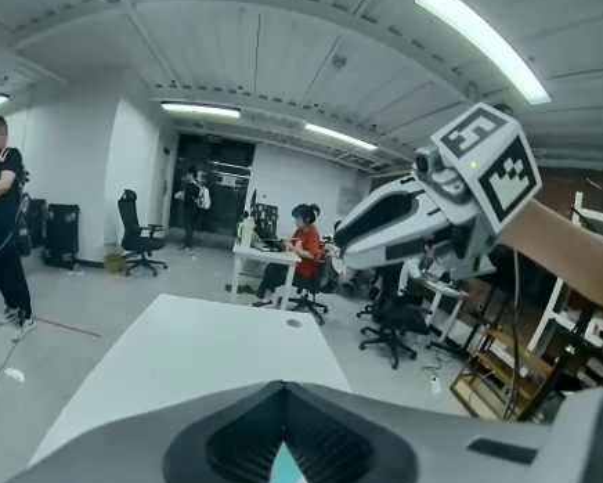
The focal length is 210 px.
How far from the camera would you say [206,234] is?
467.2 cm

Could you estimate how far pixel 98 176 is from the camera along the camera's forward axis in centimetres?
207.0

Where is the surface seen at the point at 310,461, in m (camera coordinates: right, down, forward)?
(0.008, 0.104, 0.067)

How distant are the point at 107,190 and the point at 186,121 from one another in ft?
8.341

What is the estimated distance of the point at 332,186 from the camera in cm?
527.7

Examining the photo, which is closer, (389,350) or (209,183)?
(389,350)

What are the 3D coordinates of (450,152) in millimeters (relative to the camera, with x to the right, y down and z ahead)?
(124, -78, 157)

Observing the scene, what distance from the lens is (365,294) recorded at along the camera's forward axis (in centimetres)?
377.2

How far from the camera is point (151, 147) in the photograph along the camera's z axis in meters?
3.168

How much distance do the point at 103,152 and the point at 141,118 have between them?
39.89 inches

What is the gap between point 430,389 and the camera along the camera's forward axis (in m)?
1.498

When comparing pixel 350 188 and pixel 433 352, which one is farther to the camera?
pixel 350 188

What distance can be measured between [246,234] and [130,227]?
73.60 inches

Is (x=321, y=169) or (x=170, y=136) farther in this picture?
(x=321, y=169)

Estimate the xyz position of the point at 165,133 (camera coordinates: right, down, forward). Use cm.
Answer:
(-266.0, -230.8, 361.1)

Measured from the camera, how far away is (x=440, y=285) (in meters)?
2.471

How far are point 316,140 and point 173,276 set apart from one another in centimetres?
359.3

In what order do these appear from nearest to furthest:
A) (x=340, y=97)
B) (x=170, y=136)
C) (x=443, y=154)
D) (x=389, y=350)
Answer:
1. (x=443, y=154)
2. (x=389, y=350)
3. (x=340, y=97)
4. (x=170, y=136)

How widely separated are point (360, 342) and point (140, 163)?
13.938 ft

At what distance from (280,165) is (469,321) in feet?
15.482

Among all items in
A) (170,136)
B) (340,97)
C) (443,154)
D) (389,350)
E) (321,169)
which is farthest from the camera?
(321,169)

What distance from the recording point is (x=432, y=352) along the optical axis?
85.77 inches

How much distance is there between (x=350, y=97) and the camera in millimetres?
2776
